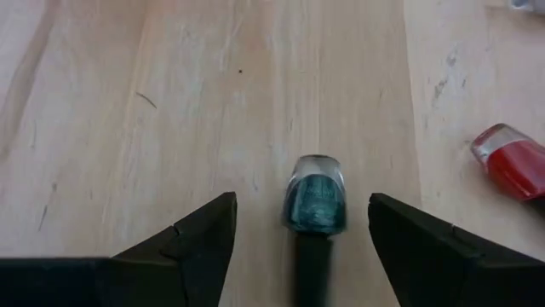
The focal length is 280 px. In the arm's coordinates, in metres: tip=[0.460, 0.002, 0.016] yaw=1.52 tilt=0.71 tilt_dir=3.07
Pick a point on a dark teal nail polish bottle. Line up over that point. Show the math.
Dark teal nail polish bottle: pixel (315, 203)
Spot straight below the gripper: (300, 200)
Offset right in the image ~ 0.005 m
Offset up in the image ~ -0.003 m
Image right, in the arm's axes = (cos(yaw), sin(yaw)) = (cos(1.52), sin(1.52)) = (0.051, 0.999)
Image up, in the arm's axes = (-sin(yaw), cos(yaw)) = (-0.999, 0.051)
Move = offset right * image right + offset up * image up = 0.005 * (0.051, 0.999) + (-0.003) * (-0.999, 0.051) = (0.003, 0.005) m
New position = tip + move = (0.460, 0.002) + (0.003, 0.005) = (0.463, 0.007) m
Length of the move = sqrt(0.003**2 + 0.005**2) = 0.006 m
Lined up to begin with (within 0.02 m)? 0.006 < 0.02, so yes
